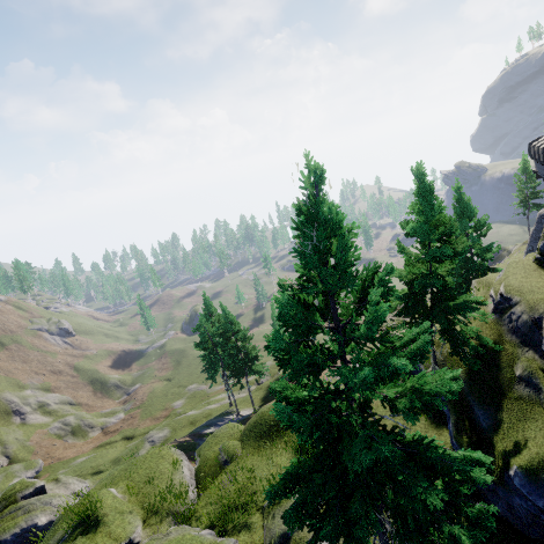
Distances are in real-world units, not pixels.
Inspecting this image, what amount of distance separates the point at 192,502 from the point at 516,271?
18555mm

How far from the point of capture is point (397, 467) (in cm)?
788

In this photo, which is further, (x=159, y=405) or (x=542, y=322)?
(x=159, y=405)

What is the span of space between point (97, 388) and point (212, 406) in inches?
1393

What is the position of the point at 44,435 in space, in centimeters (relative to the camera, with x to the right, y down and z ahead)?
(-3488, 2507, 6115)

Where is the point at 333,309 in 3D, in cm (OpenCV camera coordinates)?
(150, 86, 873)

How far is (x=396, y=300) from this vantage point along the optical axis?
634 inches

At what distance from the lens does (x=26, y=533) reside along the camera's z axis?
23.7 metres

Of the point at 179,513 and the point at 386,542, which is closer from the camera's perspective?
the point at 386,542

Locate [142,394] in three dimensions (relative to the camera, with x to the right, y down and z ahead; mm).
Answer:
(-23359, 22153, 71105)

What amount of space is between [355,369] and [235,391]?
53.8 meters

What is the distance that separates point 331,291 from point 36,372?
84814 mm

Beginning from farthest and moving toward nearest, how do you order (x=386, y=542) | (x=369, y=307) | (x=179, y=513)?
(x=179, y=513), (x=386, y=542), (x=369, y=307)

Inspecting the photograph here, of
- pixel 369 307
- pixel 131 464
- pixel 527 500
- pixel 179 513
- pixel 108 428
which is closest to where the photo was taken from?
pixel 369 307

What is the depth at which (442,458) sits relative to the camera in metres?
7.73

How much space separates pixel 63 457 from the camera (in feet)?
183

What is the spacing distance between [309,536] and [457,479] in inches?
262

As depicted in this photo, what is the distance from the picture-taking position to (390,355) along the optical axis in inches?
304

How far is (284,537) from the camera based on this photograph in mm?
12906

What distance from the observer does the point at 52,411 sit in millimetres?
68386

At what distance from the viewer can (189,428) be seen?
1966 inches

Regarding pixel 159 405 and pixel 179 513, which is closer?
pixel 179 513

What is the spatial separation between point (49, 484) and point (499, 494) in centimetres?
2855
